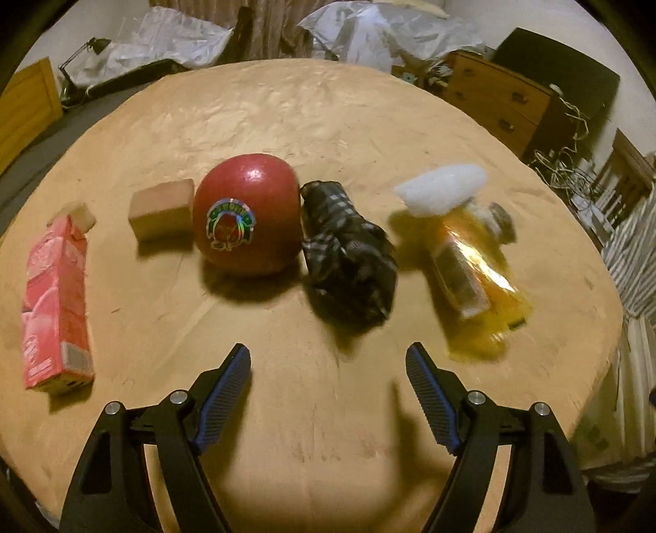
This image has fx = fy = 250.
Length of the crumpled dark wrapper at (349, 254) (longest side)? Estimated 101 mm.
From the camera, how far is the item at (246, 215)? It's about 131 mm away.
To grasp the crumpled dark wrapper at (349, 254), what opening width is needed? That'd be about 52 mm.
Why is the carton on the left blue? It's pink, not blue.
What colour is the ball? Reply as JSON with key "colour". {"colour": "red"}
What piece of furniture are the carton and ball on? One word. Table
